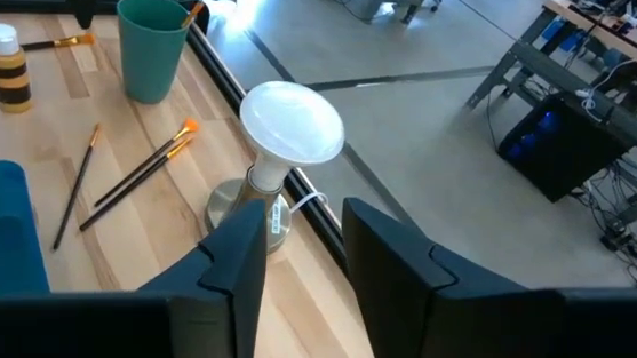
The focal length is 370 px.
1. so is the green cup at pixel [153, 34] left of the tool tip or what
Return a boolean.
True
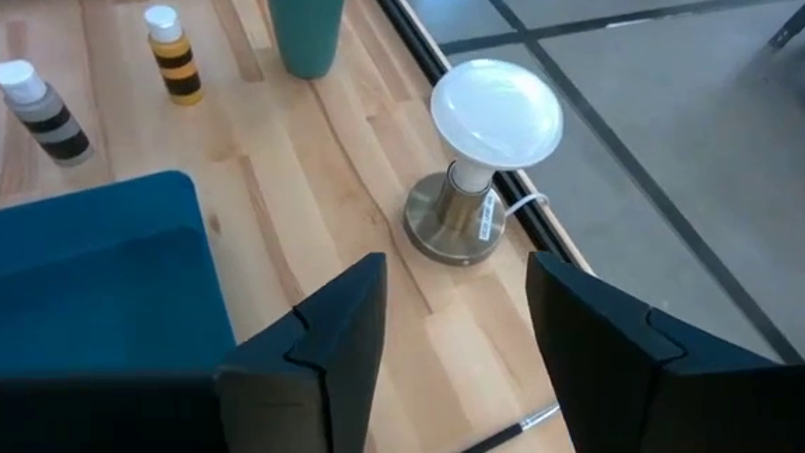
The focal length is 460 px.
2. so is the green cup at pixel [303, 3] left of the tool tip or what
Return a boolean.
True
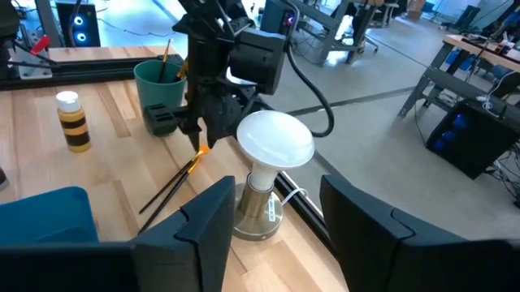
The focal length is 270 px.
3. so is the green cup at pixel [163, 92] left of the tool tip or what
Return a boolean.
True
